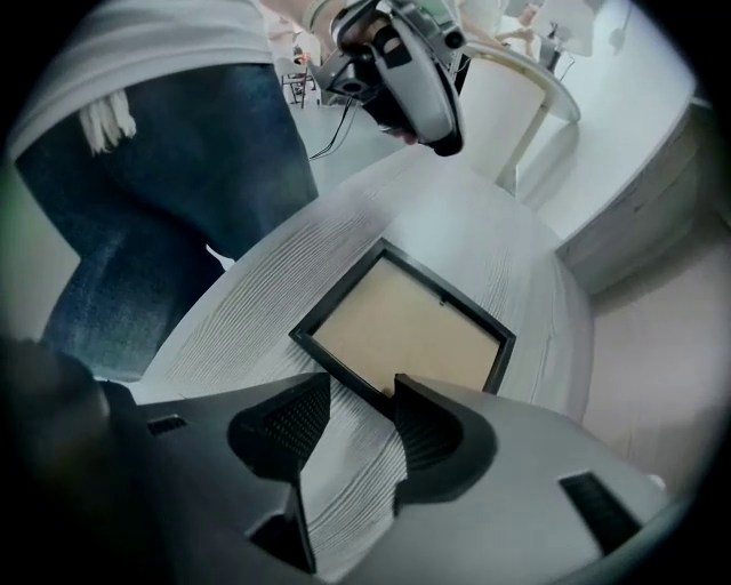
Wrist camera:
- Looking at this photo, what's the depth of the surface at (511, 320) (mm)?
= 141
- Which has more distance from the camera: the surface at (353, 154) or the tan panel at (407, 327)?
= surface at (353, 154)
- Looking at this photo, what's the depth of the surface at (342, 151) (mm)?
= 1233
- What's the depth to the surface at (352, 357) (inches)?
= 4.8
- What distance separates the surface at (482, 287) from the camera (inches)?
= 6.1
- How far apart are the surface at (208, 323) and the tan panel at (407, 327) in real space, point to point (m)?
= 0.175
